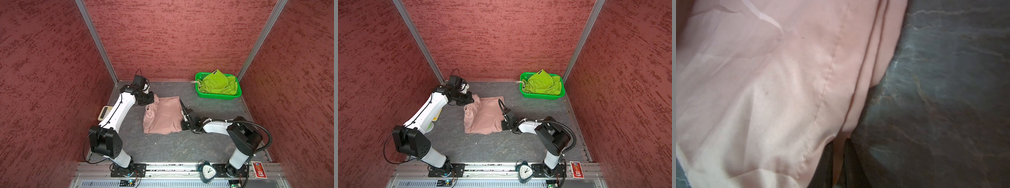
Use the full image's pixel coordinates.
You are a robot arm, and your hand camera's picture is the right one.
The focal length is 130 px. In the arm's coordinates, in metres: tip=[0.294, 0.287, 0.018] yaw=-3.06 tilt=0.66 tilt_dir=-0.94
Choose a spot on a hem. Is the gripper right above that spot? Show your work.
Hem: at (824, 87)
Spot straight below the gripper: (835, 147)
Gap right in the picture ≈ -0.001 m
Gap up in the picture ≈ 0.042 m
Picture right, in the arm's axes = (cos(yaw), sin(yaw)) = (cos(-3.06), sin(-3.06)) = (-0.997, -0.082)
Picture up, in the arm's axes = (-sin(yaw), cos(yaw)) = (0.082, -0.997)
Move = gap right × picture right + gap up × picture up = -0.001 × (-0.997, -0.082) + 0.042 × (0.082, -0.997) = (0.004, -0.042) m
Goal = tip + move = (0.294, 0.287) + (0.004, -0.042) = (0.298, 0.245) m
Length of the move = √(0.004² + (-0.042)²) = 0.042 m
Lined up (within 0.02 m)? 0.042 ≥ 0.02, so no
